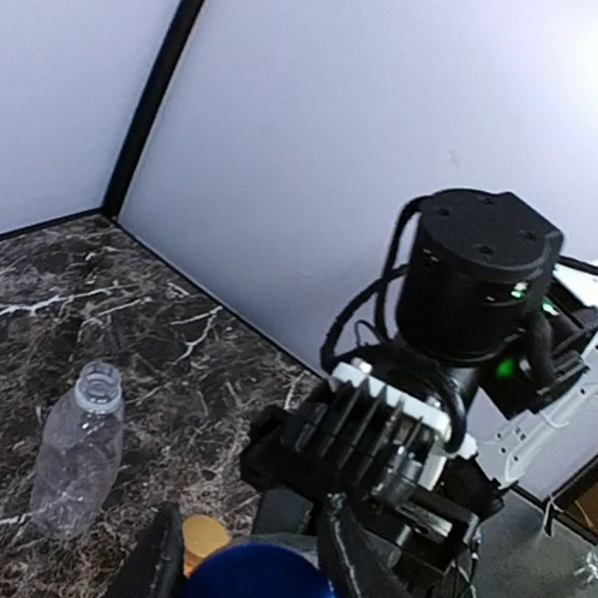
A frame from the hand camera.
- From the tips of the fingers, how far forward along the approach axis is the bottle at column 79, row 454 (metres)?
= 0.163
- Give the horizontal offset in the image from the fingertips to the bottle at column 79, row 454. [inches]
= left 4.6
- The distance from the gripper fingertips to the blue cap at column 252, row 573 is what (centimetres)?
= 2.0
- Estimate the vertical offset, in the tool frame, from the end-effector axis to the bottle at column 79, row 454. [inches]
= down 6.2
